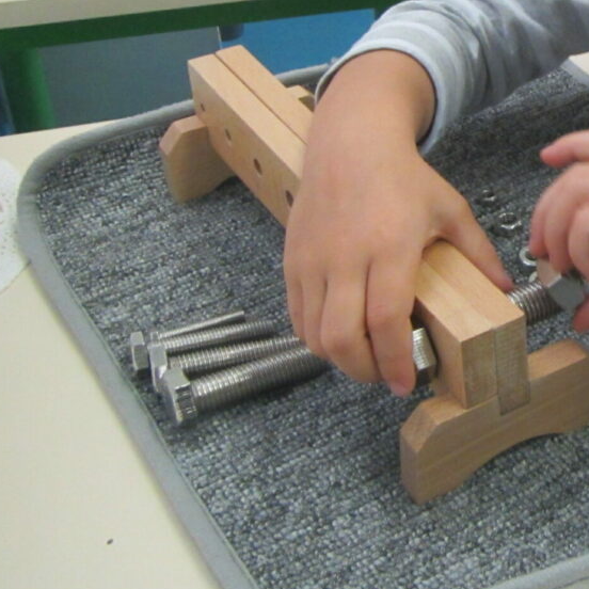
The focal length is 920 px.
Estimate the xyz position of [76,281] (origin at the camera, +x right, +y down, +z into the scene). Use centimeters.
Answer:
(-14, -1, 60)

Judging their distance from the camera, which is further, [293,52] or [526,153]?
[293,52]

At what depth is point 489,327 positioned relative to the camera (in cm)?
42

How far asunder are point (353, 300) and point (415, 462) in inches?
3.4

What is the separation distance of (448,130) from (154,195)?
0.75ft

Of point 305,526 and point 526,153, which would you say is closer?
point 305,526

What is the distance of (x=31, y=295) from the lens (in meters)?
0.60

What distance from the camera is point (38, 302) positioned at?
595 millimetres

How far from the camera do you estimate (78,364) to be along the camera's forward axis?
1.79 ft

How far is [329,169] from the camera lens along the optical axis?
20.8 inches

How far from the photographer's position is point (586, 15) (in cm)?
70

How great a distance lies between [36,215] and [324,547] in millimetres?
357

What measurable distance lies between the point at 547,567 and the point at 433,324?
12cm

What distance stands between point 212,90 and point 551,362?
0.31m

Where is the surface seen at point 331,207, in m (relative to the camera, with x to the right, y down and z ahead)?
(0.02, -0.05, 0.51)

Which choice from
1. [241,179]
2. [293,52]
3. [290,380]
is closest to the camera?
[290,380]

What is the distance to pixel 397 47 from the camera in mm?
631

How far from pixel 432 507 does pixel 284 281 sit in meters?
0.20

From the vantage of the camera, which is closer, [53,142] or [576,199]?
[576,199]

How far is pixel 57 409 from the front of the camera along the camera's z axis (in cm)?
51

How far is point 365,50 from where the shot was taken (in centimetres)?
64

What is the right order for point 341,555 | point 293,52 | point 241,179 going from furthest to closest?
point 293,52 → point 241,179 → point 341,555

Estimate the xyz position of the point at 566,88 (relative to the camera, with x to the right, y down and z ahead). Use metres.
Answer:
(0.22, -0.16, 0.75)
